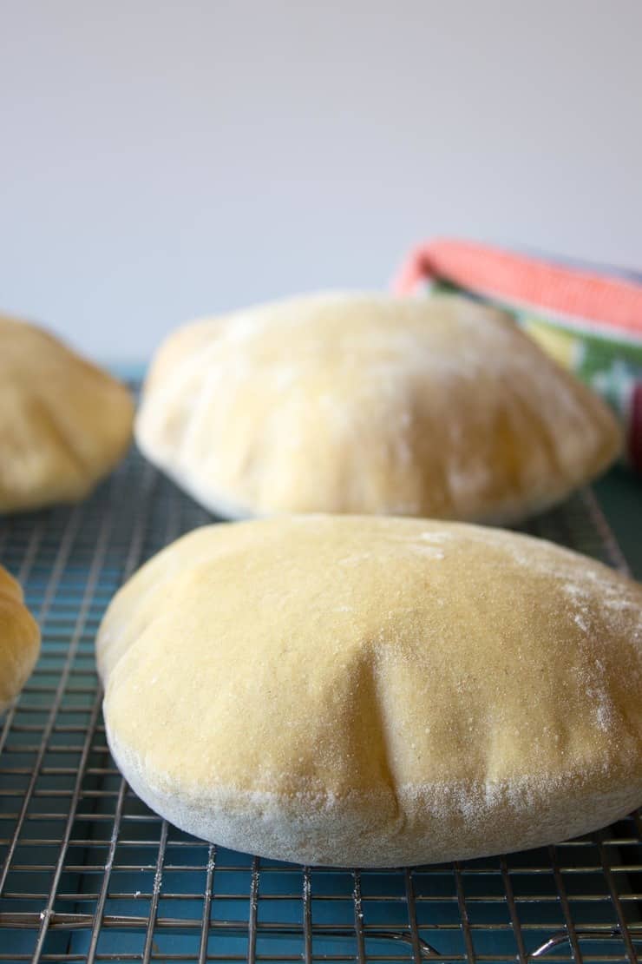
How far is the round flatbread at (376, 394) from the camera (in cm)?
47.8
